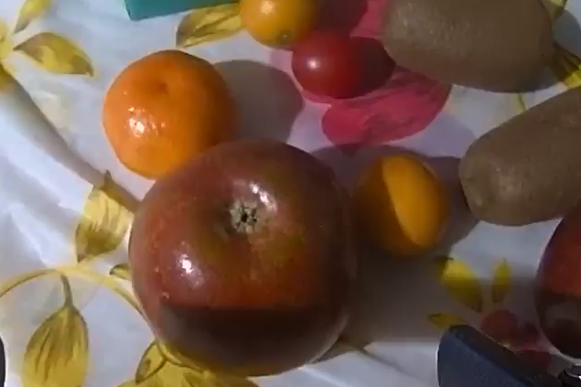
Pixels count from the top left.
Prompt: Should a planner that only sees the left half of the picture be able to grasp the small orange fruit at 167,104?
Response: yes

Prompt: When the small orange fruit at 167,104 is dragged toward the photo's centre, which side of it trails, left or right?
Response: left

